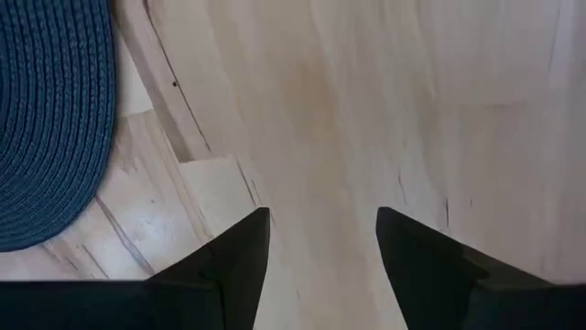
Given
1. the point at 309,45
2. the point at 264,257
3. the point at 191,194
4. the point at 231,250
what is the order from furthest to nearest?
the point at 191,194 → the point at 309,45 → the point at 264,257 → the point at 231,250

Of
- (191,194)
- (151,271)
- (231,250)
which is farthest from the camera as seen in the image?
(151,271)

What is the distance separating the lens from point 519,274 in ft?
0.199

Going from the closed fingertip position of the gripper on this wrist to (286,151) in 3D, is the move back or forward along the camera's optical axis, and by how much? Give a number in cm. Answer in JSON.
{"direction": "forward", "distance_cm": 3.7}

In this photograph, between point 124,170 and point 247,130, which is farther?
point 124,170

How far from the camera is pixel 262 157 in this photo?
150 mm

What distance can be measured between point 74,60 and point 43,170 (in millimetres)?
76

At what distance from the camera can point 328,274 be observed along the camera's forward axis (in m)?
0.177

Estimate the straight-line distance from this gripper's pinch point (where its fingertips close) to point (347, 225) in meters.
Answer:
0.054

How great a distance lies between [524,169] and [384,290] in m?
0.098

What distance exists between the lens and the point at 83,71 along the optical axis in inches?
5.68

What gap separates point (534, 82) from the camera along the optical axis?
11.3 cm

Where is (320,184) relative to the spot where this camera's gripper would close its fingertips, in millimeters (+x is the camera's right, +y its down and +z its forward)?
(2, -9, 42)

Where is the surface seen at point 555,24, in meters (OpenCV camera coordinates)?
(0.092, -0.050, 0.104)

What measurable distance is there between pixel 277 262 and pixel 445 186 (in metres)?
0.104

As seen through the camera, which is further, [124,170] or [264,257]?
[124,170]

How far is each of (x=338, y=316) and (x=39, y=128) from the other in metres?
0.210

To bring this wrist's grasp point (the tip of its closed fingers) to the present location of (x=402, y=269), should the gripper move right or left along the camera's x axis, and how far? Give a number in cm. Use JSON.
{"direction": "right", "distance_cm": 2.0}

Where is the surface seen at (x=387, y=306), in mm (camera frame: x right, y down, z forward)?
(56, 85, 179)

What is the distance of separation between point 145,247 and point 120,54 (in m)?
0.123

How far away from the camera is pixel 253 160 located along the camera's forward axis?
0.498 feet

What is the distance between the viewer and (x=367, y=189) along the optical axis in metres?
0.147

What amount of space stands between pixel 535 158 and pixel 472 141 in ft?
0.088

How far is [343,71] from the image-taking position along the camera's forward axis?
12.5cm

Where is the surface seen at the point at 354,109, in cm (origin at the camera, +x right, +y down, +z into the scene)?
(2.6, -2.5, 13.1)

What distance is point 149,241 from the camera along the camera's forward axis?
0.193 m

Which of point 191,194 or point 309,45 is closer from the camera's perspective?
point 309,45
